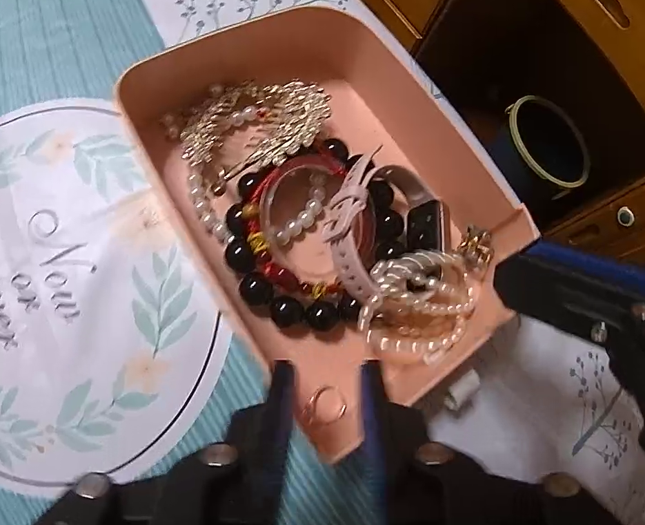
**Question:** How much is the distance from the pink tray at <479, 161> to the point at <148, 19>?
(A) 215 millimeters
(B) 414 millimeters
**Answer:** (A) 215 millimeters

**Question:** How much is the distance from the patterned cloth at <16, 51> to the point at <540, 401>?
(A) 187 millimeters
(B) 384 millimeters
**Answer:** (B) 384 millimeters

**Question:** How much is the distance from the point at <497, 352> to the point at <485, 373>, in millimetres? No need to be exact.
**Answer:** 13 millimeters

**Question:** How much is the distance from the point at <27, 79> to the point at <327, 156>?
(A) 191 millimeters
(B) 93 millimeters
(C) 45 millimeters
**Answer:** (A) 191 millimeters

